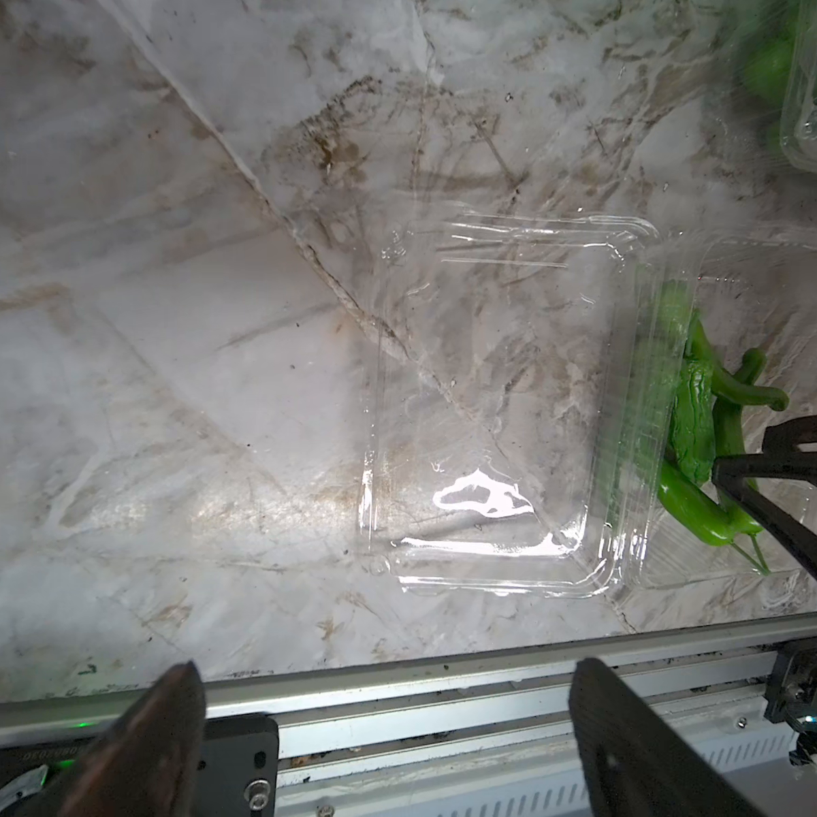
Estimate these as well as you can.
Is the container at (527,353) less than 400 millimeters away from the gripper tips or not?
yes
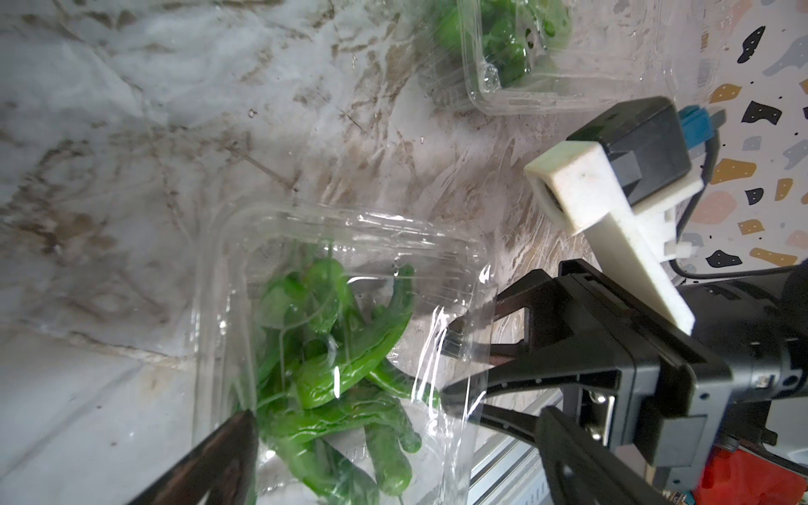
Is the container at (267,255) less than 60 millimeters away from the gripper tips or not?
no
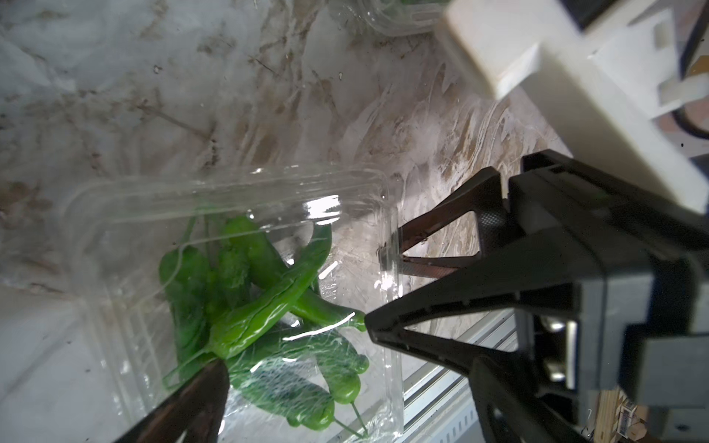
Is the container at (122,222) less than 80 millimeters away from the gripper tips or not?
no
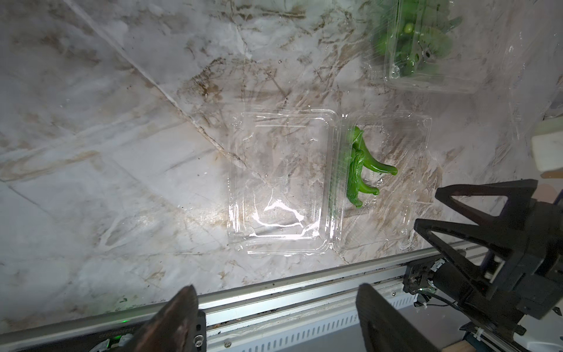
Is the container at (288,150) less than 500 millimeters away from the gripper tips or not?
yes
